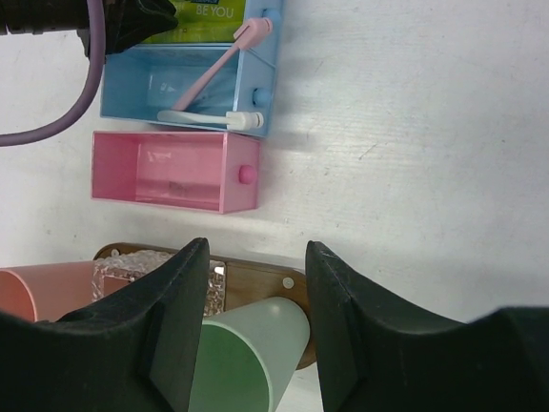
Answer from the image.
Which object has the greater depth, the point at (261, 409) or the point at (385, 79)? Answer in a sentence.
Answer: Of the point at (261, 409) and the point at (385, 79), the camera is farther from the point at (385, 79).
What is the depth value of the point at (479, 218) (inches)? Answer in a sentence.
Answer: In this image, the depth of the point at (479, 218) is roughly 12.9 inches.
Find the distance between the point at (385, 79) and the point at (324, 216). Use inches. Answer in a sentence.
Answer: The real-world distance between the point at (385, 79) and the point at (324, 216) is approximately 5.6 inches.
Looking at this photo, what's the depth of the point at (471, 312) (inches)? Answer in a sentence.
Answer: From where the picture was taken, the point at (471, 312) is about 13.1 inches away.
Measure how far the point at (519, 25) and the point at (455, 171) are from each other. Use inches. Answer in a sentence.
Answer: As the crow flies, the point at (519, 25) to the point at (455, 171) is 5.0 inches.
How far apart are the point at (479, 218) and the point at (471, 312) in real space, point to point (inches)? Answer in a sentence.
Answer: distance from the point at (479, 218) to the point at (471, 312) is roughly 3.2 inches
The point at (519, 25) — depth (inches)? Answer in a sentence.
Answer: The image puts the point at (519, 25) at a depth of 12.2 inches.
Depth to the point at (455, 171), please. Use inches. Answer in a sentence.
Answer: The point at (455, 171) sits 13.1 inches from the camera.
